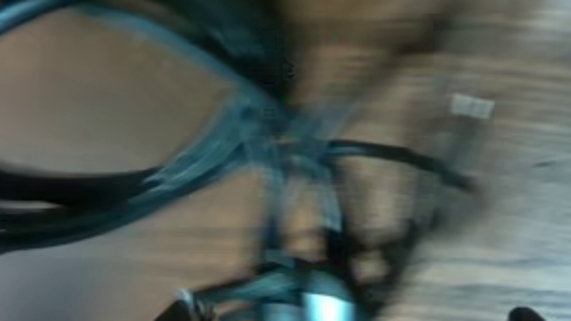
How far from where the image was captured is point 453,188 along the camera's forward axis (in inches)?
9.51

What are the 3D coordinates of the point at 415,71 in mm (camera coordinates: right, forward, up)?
(50, 234, 34)

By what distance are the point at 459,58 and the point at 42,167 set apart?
10.48 inches

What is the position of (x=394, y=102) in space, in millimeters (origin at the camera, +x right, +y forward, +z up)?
(44, 243, 23)

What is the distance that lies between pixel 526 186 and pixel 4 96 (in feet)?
0.998

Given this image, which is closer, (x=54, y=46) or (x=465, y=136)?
(x=465, y=136)

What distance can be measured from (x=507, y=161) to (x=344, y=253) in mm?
90

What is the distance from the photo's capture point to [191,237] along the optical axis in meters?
0.336

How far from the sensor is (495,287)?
246 mm

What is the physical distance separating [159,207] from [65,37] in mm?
102

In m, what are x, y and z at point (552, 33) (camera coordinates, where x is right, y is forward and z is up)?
(0.092, 0.200, 0.043)

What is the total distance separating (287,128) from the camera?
27.7cm

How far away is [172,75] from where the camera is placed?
12.01 inches

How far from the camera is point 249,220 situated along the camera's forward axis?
0.309 meters

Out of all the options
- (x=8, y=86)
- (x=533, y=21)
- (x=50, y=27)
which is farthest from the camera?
(x=8, y=86)

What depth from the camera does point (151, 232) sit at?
354mm

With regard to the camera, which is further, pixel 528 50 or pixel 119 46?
pixel 119 46

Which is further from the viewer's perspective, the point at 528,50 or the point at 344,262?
the point at 344,262

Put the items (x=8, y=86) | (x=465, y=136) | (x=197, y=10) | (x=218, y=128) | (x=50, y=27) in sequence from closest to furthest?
(x=465, y=136)
(x=197, y=10)
(x=218, y=128)
(x=50, y=27)
(x=8, y=86)

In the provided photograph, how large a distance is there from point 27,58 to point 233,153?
144mm

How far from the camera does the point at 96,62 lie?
332mm

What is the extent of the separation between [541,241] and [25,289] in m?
0.348

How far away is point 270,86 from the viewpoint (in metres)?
0.273
